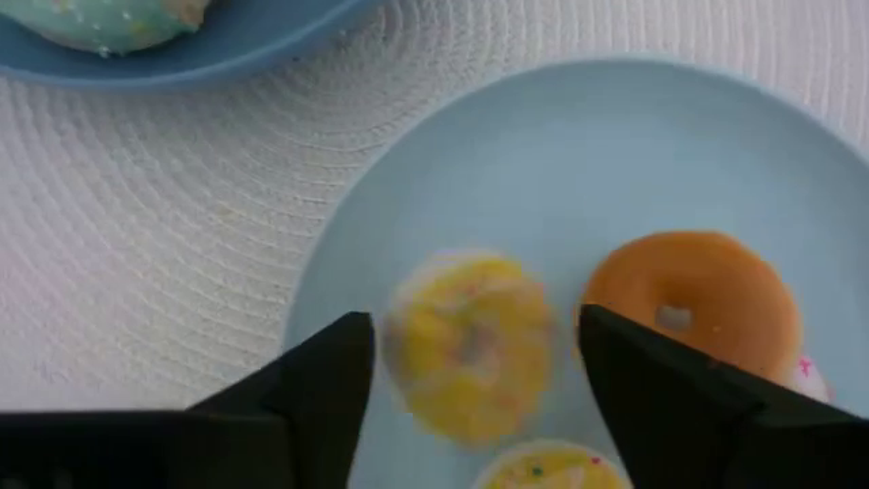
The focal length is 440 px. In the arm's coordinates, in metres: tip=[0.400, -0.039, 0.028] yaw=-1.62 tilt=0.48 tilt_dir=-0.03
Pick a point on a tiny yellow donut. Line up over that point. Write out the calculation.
Tiny yellow donut: at (467, 345)
Spot straight below the gripper: (475, 321)
Offset right in the image ~ -0.003 m
Offset up in the image ~ -0.006 m
Image right, in the arm's axes = (cos(yaw), sin(yaw)) = (cos(-1.62), sin(-1.62)) = (-0.049, -0.999)
Image up, in the arm's axes = (-sin(yaw), cos(yaw)) = (0.999, -0.049)
Move = offset right * image right + offset up * image up = -0.003 * (-0.049, -0.999) + (-0.006) * (0.999, -0.049) = (-0.006, 0.003) m
Goal = tip + move = (0.400, -0.039) + (-0.006, 0.003) = (0.394, -0.036) m
Length of the move = sqrt((-0.006)**2 + 0.003**2) = 0.007 m
Lined up already (within 0.02 m)? 0.007 < 0.02, so yes
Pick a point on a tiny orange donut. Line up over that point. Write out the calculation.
Tiny orange donut: at (693, 306)
Spot straight below the gripper: (475, 321)
Offset right in the image ~ 0.055 m
Offset up in the image ~ 0.004 m
Image right, in the arm's axes = (cos(yaw), sin(yaw)) = (cos(-1.62), sin(-1.62)) = (-0.049, -0.999)
Image up, in the arm's axes = (-sin(yaw), cos(yaw)) = (0.999, -0.049)
Move = offset right * image right + offset up * image up = 0.055 * (-0.049, -0.999) + 0.004 * (0.999, -0.049) = (0.001, -0.055) m
Goal = tip + move = (0.400, -0.039) + (0.001, -0.055) = (0.401, -0.094) m
Length of the move = sqrt(0.001**2 + (-0.055)**2) = 0.055 m
Lined up already (within 0.02 m)? 0.055 >= 0.02, so no
